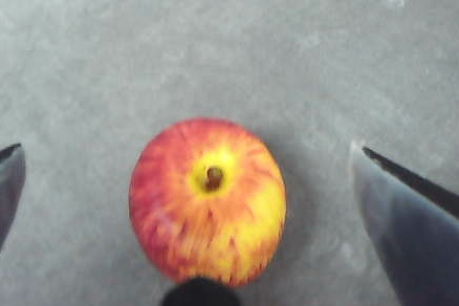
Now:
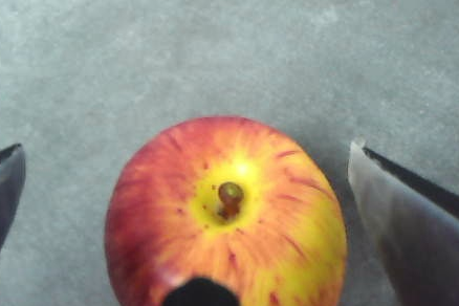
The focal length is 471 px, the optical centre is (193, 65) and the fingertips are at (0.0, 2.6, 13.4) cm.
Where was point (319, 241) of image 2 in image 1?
[265, 210]
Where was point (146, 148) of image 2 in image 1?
[162, 135]
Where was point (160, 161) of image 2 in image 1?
[171, 146]
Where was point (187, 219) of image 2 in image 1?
[185, 186]
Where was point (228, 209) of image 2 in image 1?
[212, 183]
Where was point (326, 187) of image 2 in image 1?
[278, 176]
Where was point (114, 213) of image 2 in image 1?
[137, 176]
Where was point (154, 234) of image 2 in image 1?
[163, 193]
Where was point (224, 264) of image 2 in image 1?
[205, 218]
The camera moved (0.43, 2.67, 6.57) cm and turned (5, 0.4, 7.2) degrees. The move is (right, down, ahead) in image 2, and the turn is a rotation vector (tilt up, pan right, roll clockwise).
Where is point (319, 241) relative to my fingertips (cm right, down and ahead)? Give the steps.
In image 1: (265, 210)
Lens distortion: small
Corrected for the turn = (265, 210) rotated by (-5, -0.4, -7.2) degrees = (285, 246)
Parallax in x = 285 - 319 = -34 px
Pixels from centre = 285 - 193 = 92 px
Depth = (focal length · move right - pixels from centre · move ahead) / parallax = (471 · 0.43 - 92 · 6.57) / (-34) = (202.53 - 604.44) / (-34) = -401.91 / (-34) = 11.8 cm
Right of the camera = (x - centre x) · depth / focal length = (319 - 193) · 11.8 / 471 = 3.2 cm
Down from the camera = (y - centre y) · depth / focal length = (241 - 65) · 11.8 / 471 = 4.4 cm
From the fingertips = (right, down, depth) - fingertips = (3.2, 4.4, 11.8) - (0.0, 2.6, 13.4) = (3.2, 1.8, -1.6) cm
If I closed now, would that point be between the fingertips? maybe
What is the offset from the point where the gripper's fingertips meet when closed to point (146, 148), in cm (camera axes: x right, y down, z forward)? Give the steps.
In image 1: (162, 135)
Lens distortion: small
Corrected for the turn = (162, 135) rotated by (-5, -0.4, -7.2) degrees = (170, 181)
Parallax in y = 181 - 148 = 33 px
Pixels from centre = 181 - 65 = 116 px
Depth = (focal length · move down - pixels from centre · move ahead) / parallax = (471 · 2.67 - 116 · 6.57) / 33 = (1257.57 - 762.12) / 33 = 495.45 / 33 = 15.0 cm
Right of the camera = (x - centre x) · depth / focal length = (146 - 193) · 15.0 / 471 = -1.5 cm
Down from the camera = (y - centre y) · depth / focal length = (148 - 65) · 15.0 / 471 = 2.6 cm
From the fingertips = (right, down, depth) - fingertips = (-1.5, 2.6, 15.0) - (0.0, 2.6, 13.4) = (-1.5, 0.0, 1.6) cm
If I closed now, would that point be between the fingertips? no
